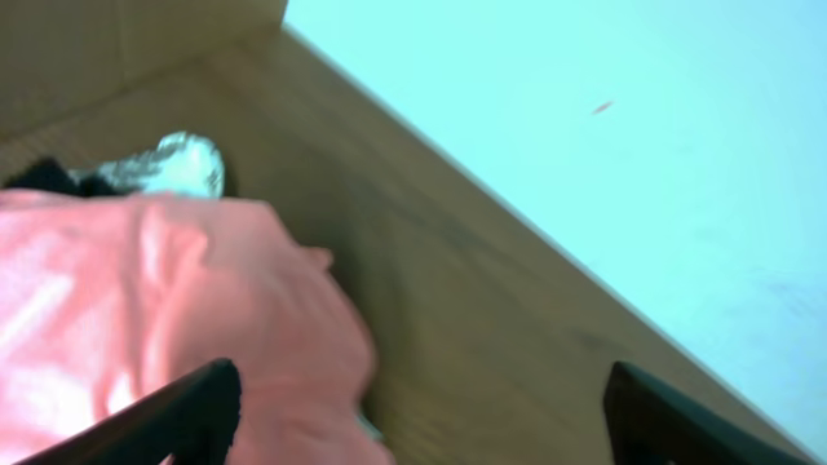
How close are the fingertips to the pink fabric at <157, 284>, distance-wise? Answer in inches.
=> 6.1 in
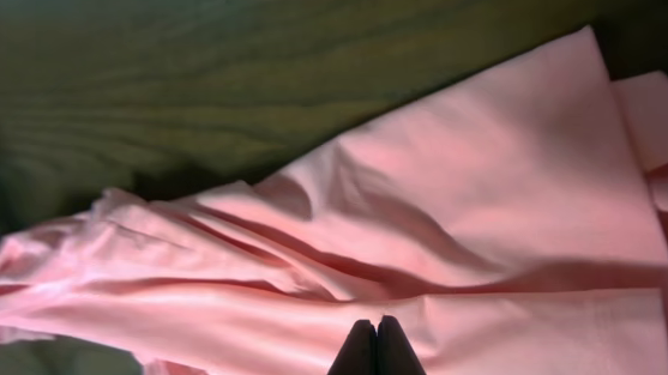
How close are the fingertips to the pink fabric at <505, 218>, distance-wise? Answer in inches.
=> 3.6 in
